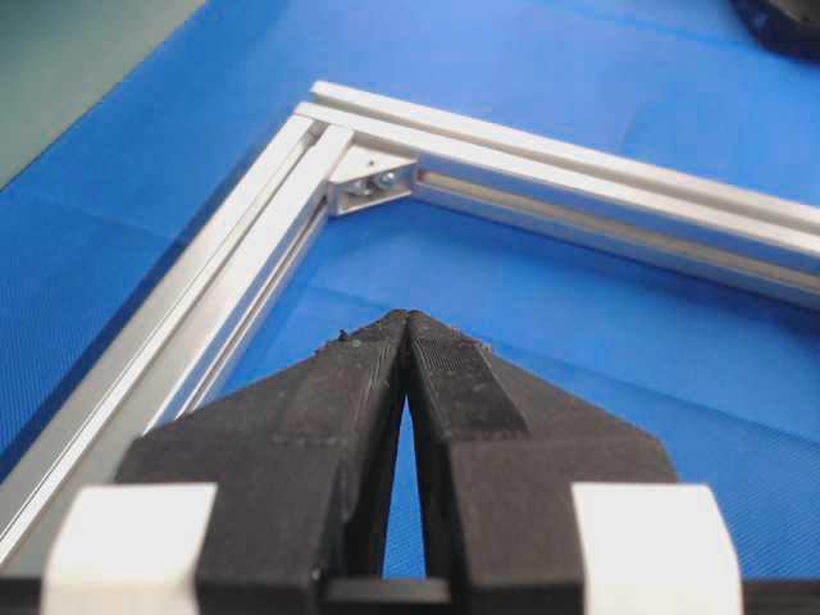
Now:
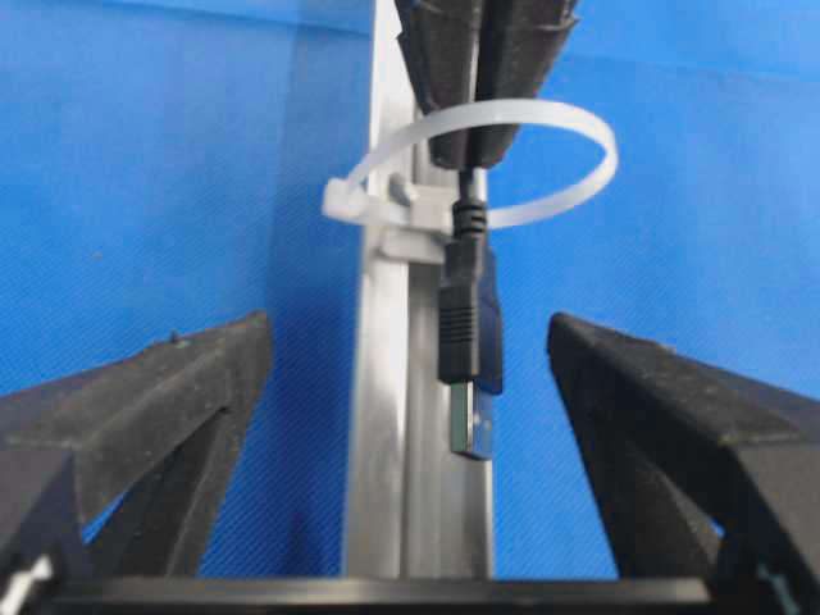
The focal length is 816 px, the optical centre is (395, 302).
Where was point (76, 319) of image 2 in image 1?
out of view
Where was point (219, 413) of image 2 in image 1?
on the gripper
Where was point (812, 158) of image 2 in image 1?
out of view
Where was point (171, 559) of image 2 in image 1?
on the gripper
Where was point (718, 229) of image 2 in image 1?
out of view
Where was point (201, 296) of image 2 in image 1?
out of view
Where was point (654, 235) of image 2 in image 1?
out of view
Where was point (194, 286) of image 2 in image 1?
out of view
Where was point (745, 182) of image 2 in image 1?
out of view
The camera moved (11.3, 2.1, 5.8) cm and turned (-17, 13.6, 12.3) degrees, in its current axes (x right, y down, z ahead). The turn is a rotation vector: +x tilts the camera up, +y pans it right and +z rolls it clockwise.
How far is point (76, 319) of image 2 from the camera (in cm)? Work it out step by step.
Same point in image 1: out of view, so can't triangulate
Estimated depth ≈ 19.5 cm
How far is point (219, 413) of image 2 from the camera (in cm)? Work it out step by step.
Same point in image 1: it moves with the camera, so can't triangulate
Estimated depth ≈ 13.5 cm
